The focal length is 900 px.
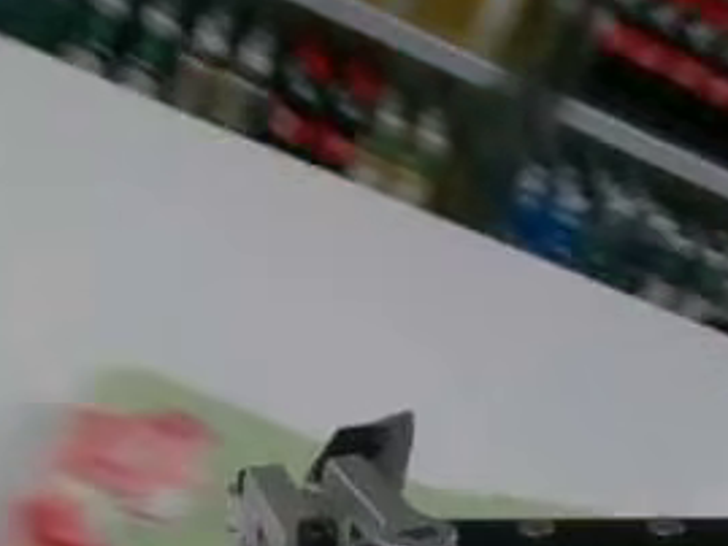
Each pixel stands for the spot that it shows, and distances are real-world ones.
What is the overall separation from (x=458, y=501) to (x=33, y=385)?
6.37 inches

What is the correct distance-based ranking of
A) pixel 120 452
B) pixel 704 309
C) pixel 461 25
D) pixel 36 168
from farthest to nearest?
1. pixel 704 309
2. pixel 461 25
3. pixel 36 168
4. pixel 120 452

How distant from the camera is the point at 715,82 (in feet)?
4.511

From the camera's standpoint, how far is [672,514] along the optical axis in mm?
416

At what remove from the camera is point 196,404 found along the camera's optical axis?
1.156ft

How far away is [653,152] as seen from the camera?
1397 millimetres

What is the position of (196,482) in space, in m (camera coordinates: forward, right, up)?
(0.321, -0.055, -0.070)

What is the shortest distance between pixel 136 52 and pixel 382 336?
1.038m

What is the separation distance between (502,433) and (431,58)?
99.6 cm

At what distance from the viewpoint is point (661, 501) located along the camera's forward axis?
0.419 m

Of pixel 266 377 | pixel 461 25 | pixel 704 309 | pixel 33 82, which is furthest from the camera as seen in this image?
pixel 704 309

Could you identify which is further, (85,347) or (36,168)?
(36,168)

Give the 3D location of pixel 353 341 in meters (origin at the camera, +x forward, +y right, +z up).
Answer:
(0.427, -0.003, -0.032)

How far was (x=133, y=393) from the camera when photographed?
34.6 centimetres

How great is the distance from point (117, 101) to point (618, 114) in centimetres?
102.1

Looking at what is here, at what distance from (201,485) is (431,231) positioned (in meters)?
0.280

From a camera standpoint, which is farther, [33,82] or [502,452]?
[33,82]

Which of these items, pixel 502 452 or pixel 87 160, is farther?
pixel 87 160

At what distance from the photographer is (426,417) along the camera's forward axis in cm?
40.2

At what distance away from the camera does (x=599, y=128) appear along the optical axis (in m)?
1.373

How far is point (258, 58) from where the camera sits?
137.0 centimetres

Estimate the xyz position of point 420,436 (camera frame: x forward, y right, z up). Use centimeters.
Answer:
(39.0, 2.6, -7.0)

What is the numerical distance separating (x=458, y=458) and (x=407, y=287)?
5.13 inches
